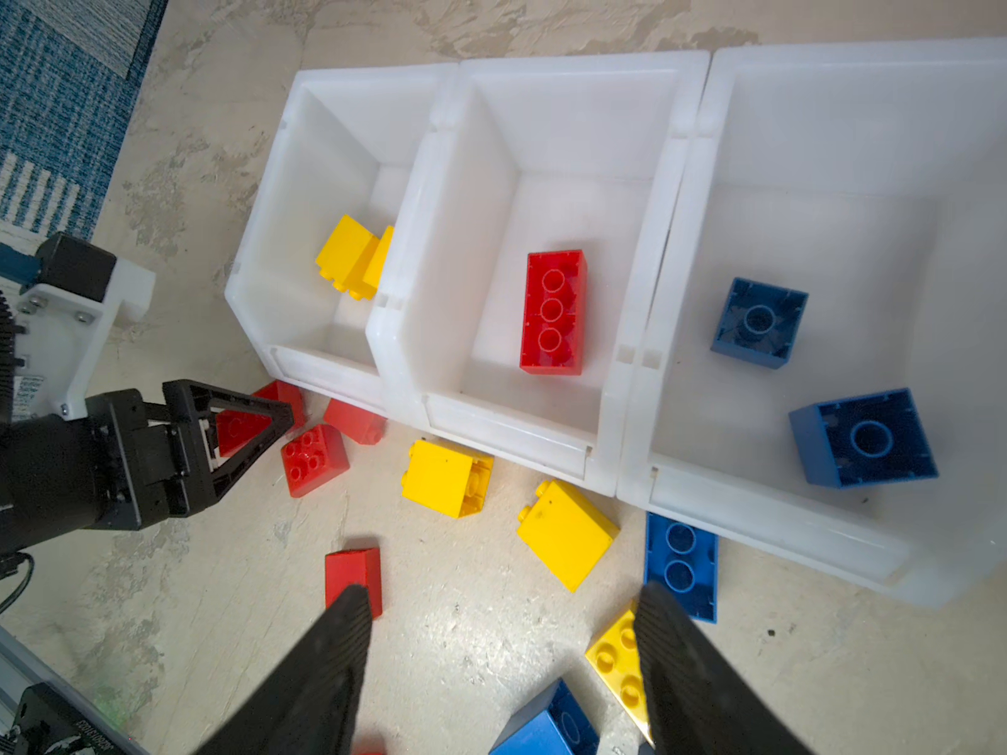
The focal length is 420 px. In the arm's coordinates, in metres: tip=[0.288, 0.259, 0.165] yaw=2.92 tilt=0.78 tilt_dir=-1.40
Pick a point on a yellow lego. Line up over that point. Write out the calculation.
Yellow lego: pixel (567, 530)
Spot straight below the gripper: (593, 548)
Offset right in the image ≈ -0.013 m
Offset up in the image ≈ 0.006 m
Image right, in the arm's axes = (cos(yaw), sin(yaw)) = (cos(2.92), sin(2.92)) = (-0.976, 0.220)
Image up, in the arm's axes = (-sin(yaw), cos(yaw)) = (-0.220, -0.976)
Move = offset right × image right + offset up × image up = -0.013 × (-0.976, 0.220) + 0.006 × (-0.220, -0.976) = (0.011, -0.009) m
Target = tip + move = (0.288, 0.259) + (0.011, -0.009) = (0.299, 0.250) m
Length of the move = √(0.011² + (-0.009)²) = 0.014 m
Lined up before the move (within 0.02 m)? 0.014 < 0.02, so yes
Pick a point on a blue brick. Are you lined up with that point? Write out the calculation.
Blue brick: pixel (680, 548)
Spot straight below the gripper: (593, 548)
Offset right in the image ≈ 0.039 m
Offset up in the image ≈ 0.000 m
Image right, in the arm's axes = (cos(yaw), sin(yaw)) = (cos(2.92), sin(2.92)) = (-0.976, 0.220)
Image up, in the arm's axes = (-sin(yaw), cos(yaw)) = (-0.220, -0.976)
Move = offset right × image right + offset up × image up = 0.039 × (-0.976, 0.220) + 0.000 × (-0.220, -0.976) = (-0.038, 0.009) m
Target = tip + move = (0.288, 0.259) + (-0.038, 0.009) = (0.250, 0.268) m
Length of the move = √((-0.038)² + 0.009²) = 0.039 m
Lined up (within 0.02 m)? 0.039 ≥ 0.02, so no
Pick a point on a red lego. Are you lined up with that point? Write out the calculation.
Red lego: pixel (554, 302)
Spot straight below the gripper: (593, 548)
Offset right in the image ≈ -0.017 m
Offset up in the image ≈ 0.119 m
Image right, in the arm's axes = (cos(yaw), sin(yaw)) = (cos(2.92), sin(2.92)) = (-0.976, 0.220)
Image up, in the arm's axes = (-sin(yaw), cos(yaw)) = (-0.220, -0.976)
Move = offset right × image right + offset up × image up = -0.017 × (-0.976, 0.220) + 0.119 × (-0.220, -0.976) = (-0.010, -0.120) m
Target = tip + move = (0.288, 0.259) + (-0.010, -0.120) = (0.278, 0.139) m
Length of the move = √((-0.010)² + (-0.120)²) = 0.120 m
Lined up (within 0.02 m)? 0.120 ≥ 0.02, so no
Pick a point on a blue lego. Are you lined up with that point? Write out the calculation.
Blue lego: pixel (860, 438)
Spot straight below the gripper: (593, 548)
Offset right in the image ≈ 0.112 m
Offset up in the image ≈ 0.046 m
Image right, in the arm's axes = (cos(yaw), sin(yaw)) = (cos(2.92), sin(2.92)) = (-0.976, 0.220)
Image up, in the arm's axes = (-sin(yaw), cos(yaw)) = (-0.220, -0.976)
Move = offset right × image right + offset up × image up = 0.112 × (-0.976, 0.220) + 0.046 × (-0.220, -0.976) = (-0.119, -0.020) m
Target = tip + move = (0.288, 0.259) + (-0.119, -0.020) = (0.169, 0.239) m
Length of the move = √((-0.119)² + (-0.020)²) = 0.121 m
Lined up (within 0.02 m)? 0.121 ≥ 0.02, so no
